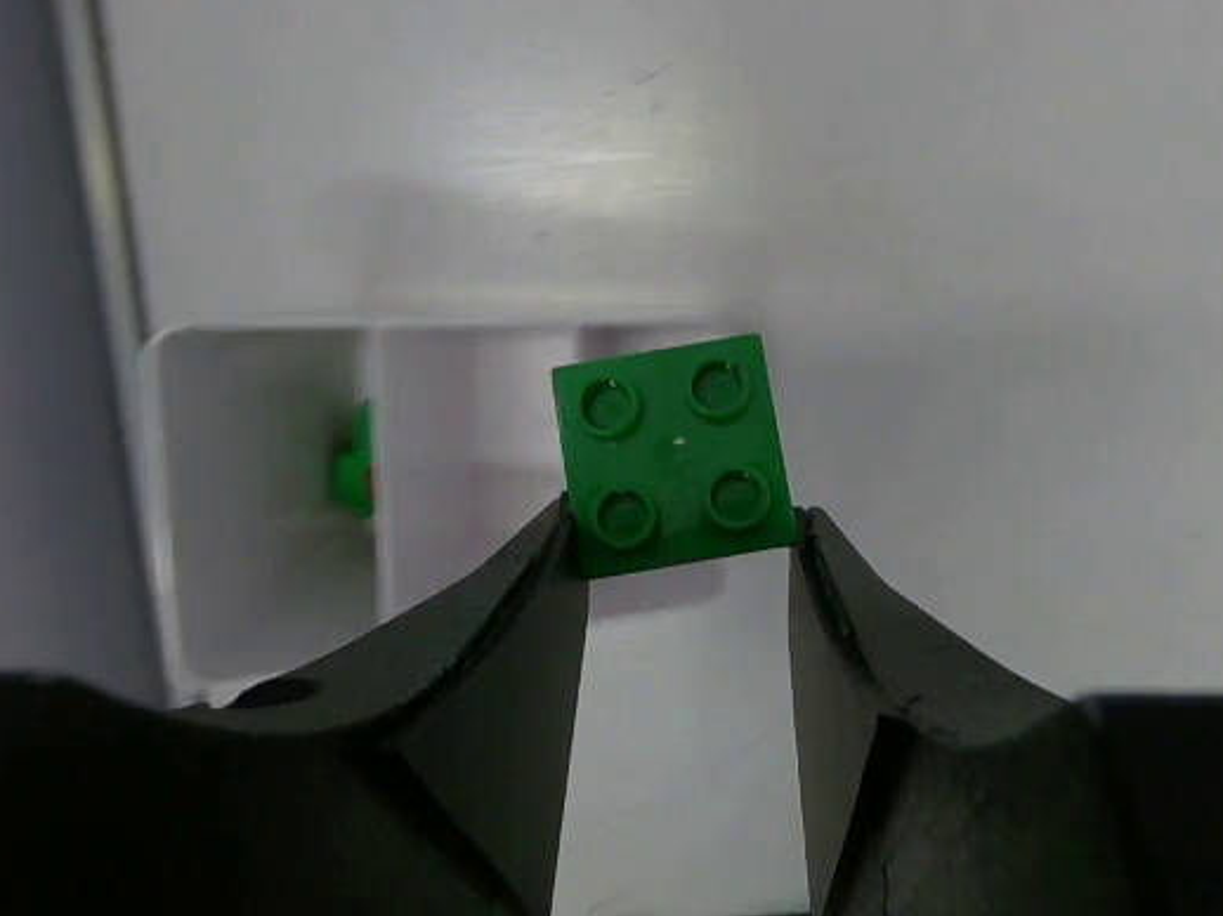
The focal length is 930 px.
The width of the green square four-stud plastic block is 3 centimetres.
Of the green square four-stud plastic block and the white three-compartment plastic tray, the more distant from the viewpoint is the white three-compartment plastic tray.
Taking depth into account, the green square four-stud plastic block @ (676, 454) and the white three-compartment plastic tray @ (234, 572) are 21 centimetres apart.
